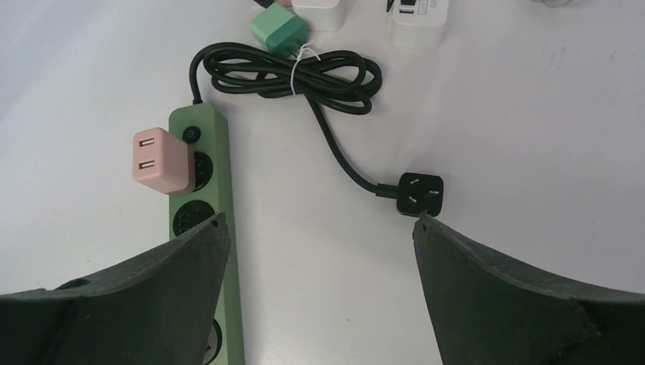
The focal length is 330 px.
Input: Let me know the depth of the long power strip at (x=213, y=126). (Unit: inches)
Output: 11.4 in
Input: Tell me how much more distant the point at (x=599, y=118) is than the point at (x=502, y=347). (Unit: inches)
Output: 7.8 in
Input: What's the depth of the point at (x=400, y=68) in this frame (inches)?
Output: 12.3 in
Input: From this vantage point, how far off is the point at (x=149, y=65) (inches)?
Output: 14.0 in
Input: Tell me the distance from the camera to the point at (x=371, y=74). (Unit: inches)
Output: 12.4 in
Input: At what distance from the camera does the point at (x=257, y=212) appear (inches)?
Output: 11.4 in
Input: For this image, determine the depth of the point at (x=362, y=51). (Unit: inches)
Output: 12.8 in
